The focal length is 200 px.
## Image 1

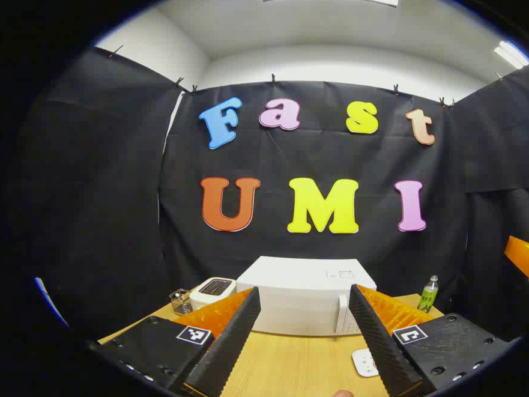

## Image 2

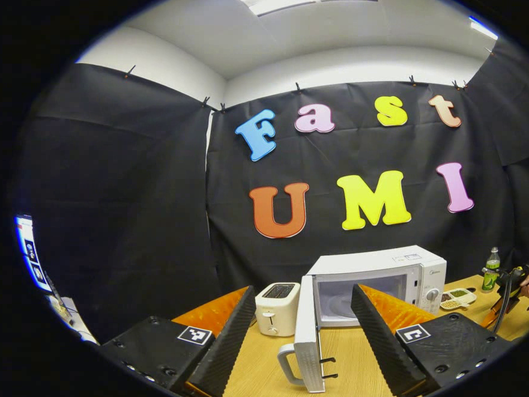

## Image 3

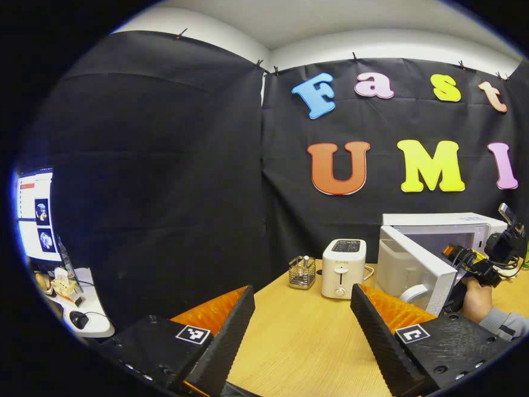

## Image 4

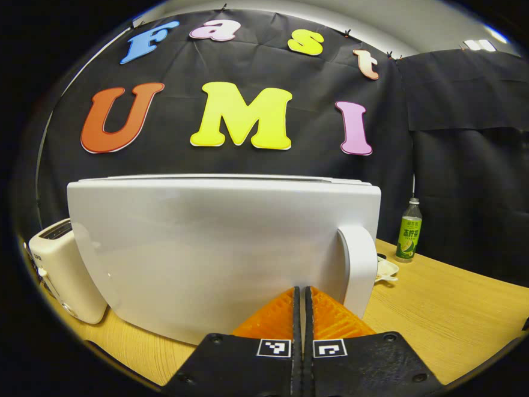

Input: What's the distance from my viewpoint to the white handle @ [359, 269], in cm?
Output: ~11.4 cm
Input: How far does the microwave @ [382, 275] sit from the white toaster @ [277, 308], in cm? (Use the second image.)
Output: ~30.3 cm
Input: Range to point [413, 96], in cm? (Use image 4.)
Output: ~67.9 cm
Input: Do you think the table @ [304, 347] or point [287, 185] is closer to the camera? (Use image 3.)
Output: the table @ [304, 347]
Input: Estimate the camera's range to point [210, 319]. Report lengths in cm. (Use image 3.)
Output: ~9.1 cm
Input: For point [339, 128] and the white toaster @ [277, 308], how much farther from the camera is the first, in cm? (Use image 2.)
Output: ~46.6 cm
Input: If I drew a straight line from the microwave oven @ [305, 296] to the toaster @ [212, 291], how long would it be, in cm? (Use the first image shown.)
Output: ~31.8 cm
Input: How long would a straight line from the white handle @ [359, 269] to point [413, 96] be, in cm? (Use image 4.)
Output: ~116.9 cm
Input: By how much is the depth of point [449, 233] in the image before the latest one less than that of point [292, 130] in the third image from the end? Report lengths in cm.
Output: 70.7 cm
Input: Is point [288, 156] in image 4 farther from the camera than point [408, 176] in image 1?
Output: nope
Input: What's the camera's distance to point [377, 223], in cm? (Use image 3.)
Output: ~74.4 cm
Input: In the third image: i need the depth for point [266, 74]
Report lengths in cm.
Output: ~106.7 cm
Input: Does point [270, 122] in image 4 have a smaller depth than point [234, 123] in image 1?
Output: yep
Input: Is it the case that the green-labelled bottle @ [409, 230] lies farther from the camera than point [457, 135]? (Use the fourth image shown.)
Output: nope
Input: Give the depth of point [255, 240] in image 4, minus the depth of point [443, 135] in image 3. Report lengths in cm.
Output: -43.9 cm
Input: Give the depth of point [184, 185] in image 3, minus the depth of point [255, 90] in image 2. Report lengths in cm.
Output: -87.3 cm
